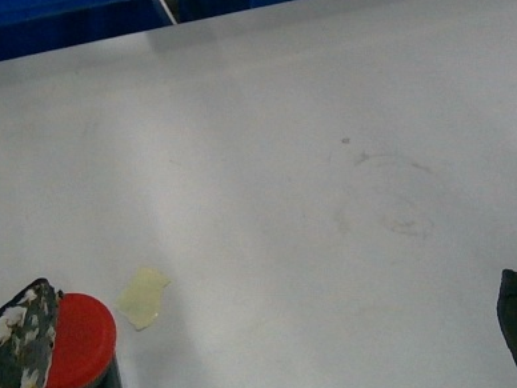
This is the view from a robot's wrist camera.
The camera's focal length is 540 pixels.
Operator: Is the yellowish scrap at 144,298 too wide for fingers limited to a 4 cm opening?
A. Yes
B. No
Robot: B
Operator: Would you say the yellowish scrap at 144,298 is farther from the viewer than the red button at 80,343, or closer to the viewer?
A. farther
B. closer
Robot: A
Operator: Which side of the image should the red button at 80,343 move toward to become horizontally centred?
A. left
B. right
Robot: B
